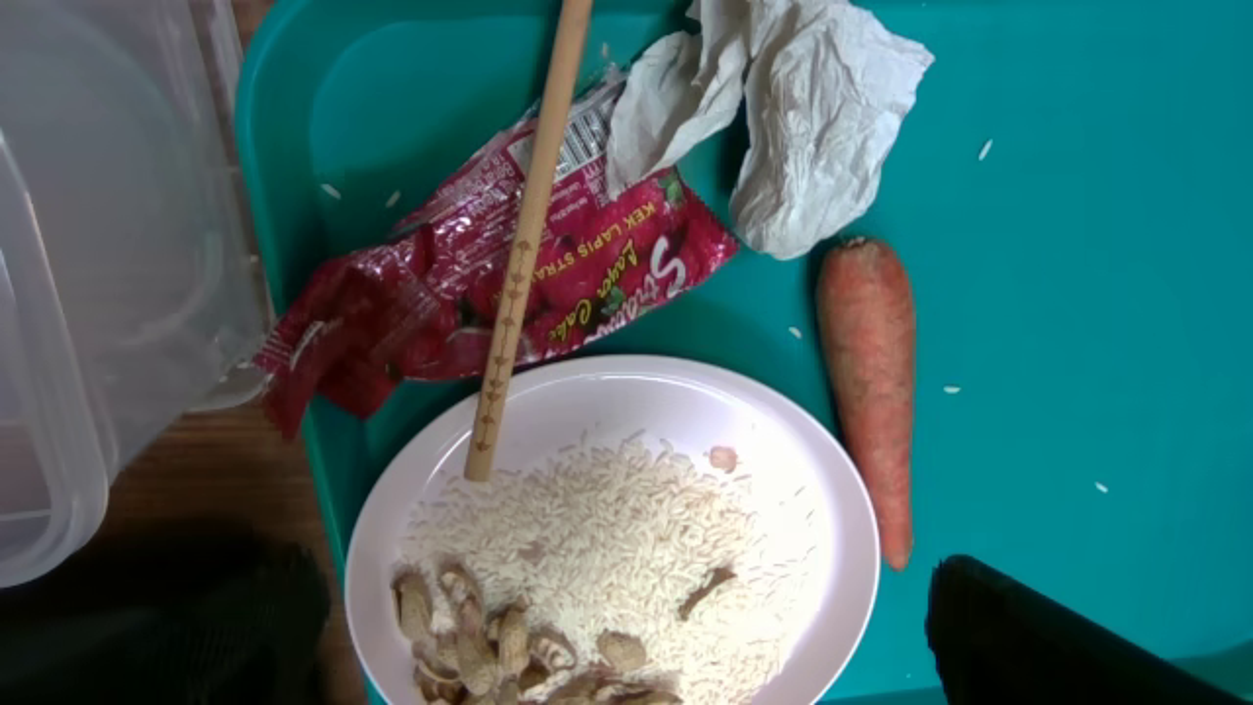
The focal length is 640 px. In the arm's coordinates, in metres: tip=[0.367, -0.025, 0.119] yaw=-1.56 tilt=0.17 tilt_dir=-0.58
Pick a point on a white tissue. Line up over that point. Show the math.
White tissue: pixel (836, 69)
Where the gripper would land: (593, 363)
Error right in the image ≈ 0.051 m
Error up in the image ≈ 0.078 m
Image right, in the arm's axes = (cos(yaw), sin(yaw)) = (cos(-1.56), sin(-1.56)) = (0.011, -1.000)
Image up, in the arm's axes = (-sin(yaw), cos(yaw)) = (1.000, 0.011)
Move = error right × image right + error up × image up = 0.051 × (0.011, -1.000) + 0.078 × (1.000, 0.011) = (0.079, -0.050) m
Goal = tip + move = (0.367, -0.025) + (0.079, -0.050) = (0.446, -0.075) m
Length of the move = √(0.079² + (-0.050)²) = 0.093 m
Lined up before the move (within 0.02 m)? 0.093 ≥ 0.02, so no
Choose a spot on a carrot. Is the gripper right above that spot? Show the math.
Carrot: pixel (864, 282)
Where the gripper would land: (593, 363)
Error right in the image ≈ 0.080 m
Error up in the image ≈ 0.024 m
Image right, in the arm's axes = (cos(yaw), sin(yaw)) = (cos(-1.56), sin(-1.56)) = (0.011, -1.000)
Image up, in the arm's axes = (-sin(yaw), cos(yaw)) = (1.000, 0.011)
Move = error right × image right + error up × image up = 0.080 × (0.011, -1.000) + 0.024 × (1.000, 0.011) = (0.025, -0.080) m
Goal = tip + move = (0.367, -0.025) + (0.025, -0.080) = (0.392, -0.105) m
Length of the move = √(0.025² + (-0.080)²) = 0.084 m
Lined up (within 0.02 m)? 0.084 ≥ 0.02, so no
